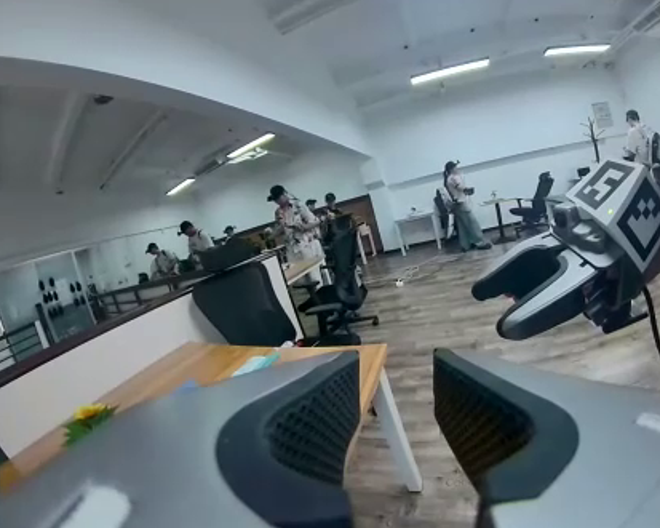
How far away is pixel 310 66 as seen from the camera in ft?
8.95

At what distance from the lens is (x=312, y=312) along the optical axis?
1546 mm

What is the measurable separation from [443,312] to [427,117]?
3.58 m

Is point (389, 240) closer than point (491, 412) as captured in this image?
No

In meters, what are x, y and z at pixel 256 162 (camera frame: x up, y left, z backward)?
(2.209, 1.727, -5.226)

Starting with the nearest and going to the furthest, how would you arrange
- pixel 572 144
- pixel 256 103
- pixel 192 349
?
pixel 192 349, pixel 256 103, pixel 572 144

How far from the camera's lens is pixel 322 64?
2984 mm

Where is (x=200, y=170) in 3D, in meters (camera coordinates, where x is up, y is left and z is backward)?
(1.929, 2.925, -5.024)

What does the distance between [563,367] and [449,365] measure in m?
1.66

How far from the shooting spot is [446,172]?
3.43 metres

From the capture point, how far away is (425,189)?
4.06 metres

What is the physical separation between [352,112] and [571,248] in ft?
14.70

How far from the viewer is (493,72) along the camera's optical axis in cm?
277.2

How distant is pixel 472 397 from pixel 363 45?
4.05m

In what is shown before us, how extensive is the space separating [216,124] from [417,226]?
13.535 ft

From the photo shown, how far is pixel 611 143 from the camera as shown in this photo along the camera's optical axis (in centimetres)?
220.3

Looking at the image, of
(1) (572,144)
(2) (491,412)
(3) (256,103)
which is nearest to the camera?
(2) (491,412)

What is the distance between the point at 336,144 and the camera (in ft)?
10.70

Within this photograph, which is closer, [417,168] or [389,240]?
[417,168]

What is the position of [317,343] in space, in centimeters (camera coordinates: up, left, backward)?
(-47.9, 8.7, -148.9)

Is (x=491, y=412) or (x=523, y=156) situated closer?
(x=491, y=412)

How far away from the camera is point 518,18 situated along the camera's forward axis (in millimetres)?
1647

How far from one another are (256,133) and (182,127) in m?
1.32
